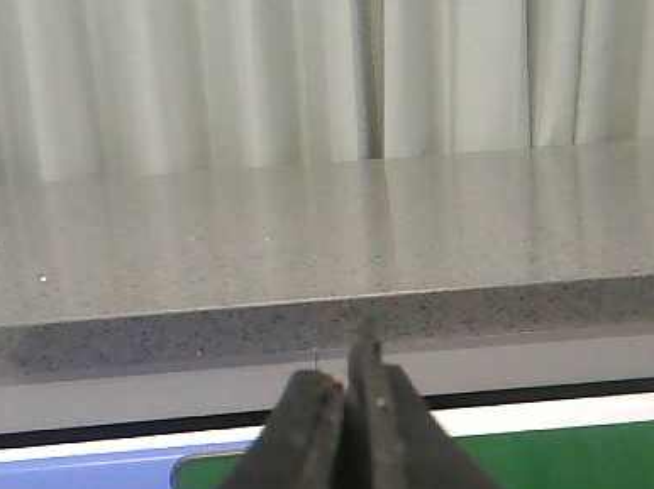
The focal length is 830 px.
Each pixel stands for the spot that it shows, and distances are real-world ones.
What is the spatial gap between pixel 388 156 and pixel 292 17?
0.245m

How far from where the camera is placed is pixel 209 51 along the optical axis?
1201 millimetres

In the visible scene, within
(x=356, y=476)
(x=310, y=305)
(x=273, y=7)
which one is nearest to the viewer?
(x=356, y=476)

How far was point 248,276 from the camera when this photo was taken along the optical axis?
2.216ft

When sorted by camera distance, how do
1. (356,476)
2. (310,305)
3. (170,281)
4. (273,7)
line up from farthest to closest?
(273,7)
(170,281)
(310,305)
(356,476)

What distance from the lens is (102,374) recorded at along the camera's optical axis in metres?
0.616

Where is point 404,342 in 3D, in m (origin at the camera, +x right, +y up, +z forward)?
(0.057, -0.073, 0.616)

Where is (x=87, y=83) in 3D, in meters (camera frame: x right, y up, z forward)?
(-0.344, 0.231, 1.202)

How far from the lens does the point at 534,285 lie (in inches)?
23.83

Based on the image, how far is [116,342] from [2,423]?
10.9 centimetres

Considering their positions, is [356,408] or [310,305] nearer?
[356,408]

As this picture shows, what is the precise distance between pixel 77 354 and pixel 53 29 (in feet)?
2.317

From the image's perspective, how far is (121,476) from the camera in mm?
524

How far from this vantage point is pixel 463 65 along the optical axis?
3.949 ft

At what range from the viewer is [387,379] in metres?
0.114

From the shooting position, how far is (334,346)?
24.16 inches

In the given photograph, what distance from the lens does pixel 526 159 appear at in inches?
45.47

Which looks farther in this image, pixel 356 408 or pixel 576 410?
pixel 576 410

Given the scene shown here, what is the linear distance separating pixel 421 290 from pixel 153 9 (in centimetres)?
74.2

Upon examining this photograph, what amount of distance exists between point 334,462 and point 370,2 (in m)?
1.146

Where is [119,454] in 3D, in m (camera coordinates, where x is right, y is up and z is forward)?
(-0.131, -0.133, 0.534)

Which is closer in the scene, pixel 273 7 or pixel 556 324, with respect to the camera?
pixel 556 324

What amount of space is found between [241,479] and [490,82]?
1.182 m
